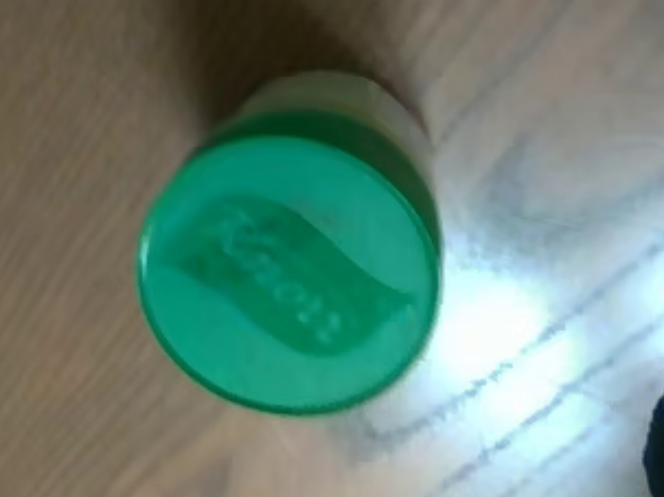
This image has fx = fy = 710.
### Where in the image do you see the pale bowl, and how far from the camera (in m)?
This photo doesn't show any pale bowl.

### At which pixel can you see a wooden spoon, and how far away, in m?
I can't spot any wooden spoon.

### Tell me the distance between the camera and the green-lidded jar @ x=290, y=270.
0.151 metres or so.

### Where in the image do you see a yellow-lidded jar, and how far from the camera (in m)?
I can't find the yellow-lidded jar in this picture.

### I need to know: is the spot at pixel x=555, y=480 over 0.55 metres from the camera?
Nope.

